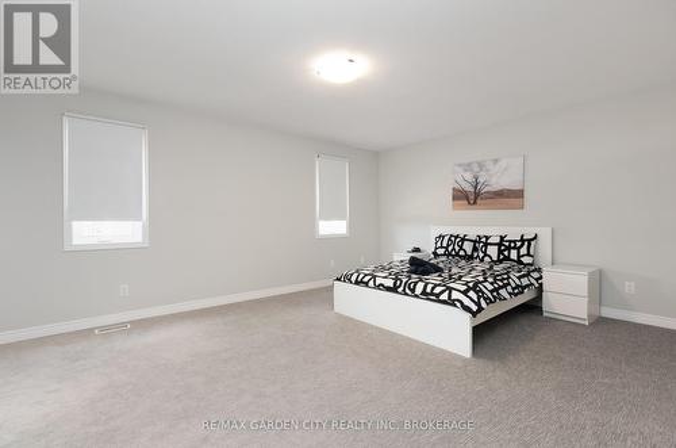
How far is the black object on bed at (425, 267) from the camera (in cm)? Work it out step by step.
Edge pixels: (408, 262), (442, 271)
Physical size ≈ 38.8 cm
Size in pixels = √((442 - 408)² + (271 - 262)²) = 35 px
Focal length ≈ 320 px
Distance from the camera = focal length × physical size / size in pixels = 320 × 38.8 / 35 = 354.7 cm
